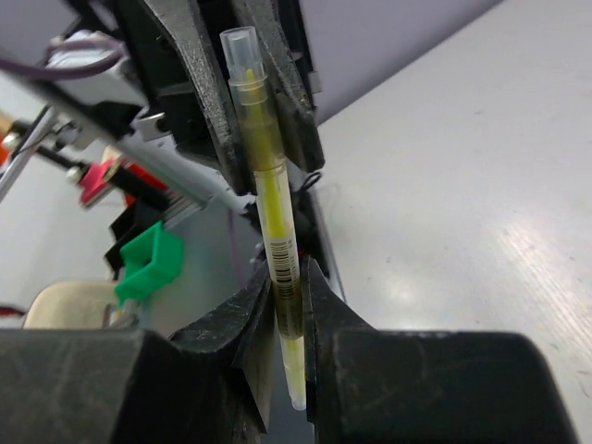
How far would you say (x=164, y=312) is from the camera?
0.804 m

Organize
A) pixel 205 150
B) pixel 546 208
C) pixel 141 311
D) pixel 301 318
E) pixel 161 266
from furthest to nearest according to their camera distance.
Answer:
pixel 141 311 > pixel 161 266 > pixel 546 208 > pixel 205 150 > pixel 301 318

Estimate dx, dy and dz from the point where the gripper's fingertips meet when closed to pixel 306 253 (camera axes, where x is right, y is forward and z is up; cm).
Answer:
(1.2, 47.6, -3.9)

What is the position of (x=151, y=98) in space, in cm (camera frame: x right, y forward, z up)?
(-6.0, 14.3, 4.8)

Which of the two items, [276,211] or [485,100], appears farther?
[485,100]

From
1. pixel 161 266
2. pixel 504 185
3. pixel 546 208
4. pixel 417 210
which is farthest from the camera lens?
pixel 161 266

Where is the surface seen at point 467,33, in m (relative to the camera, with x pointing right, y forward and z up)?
(0.313, 0.683, 0.355)

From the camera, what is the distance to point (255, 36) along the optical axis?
0.266ft

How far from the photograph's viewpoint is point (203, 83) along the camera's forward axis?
3.30 inches

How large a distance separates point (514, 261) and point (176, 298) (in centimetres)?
66.2

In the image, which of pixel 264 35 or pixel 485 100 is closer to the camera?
pixel 264 35

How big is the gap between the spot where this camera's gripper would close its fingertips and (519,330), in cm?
37.2

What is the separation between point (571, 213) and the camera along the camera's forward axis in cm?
43.1

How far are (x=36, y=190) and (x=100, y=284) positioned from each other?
1489mm

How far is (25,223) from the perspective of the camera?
7.531ft

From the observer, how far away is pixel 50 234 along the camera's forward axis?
7.801 ft

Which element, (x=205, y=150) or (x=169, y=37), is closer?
(x=169, y=37)

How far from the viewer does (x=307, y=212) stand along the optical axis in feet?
2.235

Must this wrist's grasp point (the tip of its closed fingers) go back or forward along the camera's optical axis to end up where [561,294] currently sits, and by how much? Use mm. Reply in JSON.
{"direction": "forward", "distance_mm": 249}

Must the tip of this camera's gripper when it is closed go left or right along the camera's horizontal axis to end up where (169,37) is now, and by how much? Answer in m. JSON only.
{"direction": "left", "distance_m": 0.029}

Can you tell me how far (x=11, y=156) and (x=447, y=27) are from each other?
3.224ft

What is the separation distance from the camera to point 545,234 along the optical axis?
1.433 feet

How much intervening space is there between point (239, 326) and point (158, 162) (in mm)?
784

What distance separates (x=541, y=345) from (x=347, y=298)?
0.832ft

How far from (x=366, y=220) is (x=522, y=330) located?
275mm

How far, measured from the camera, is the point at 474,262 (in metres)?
0.469

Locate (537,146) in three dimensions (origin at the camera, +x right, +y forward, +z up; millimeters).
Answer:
(325, 497, 102)
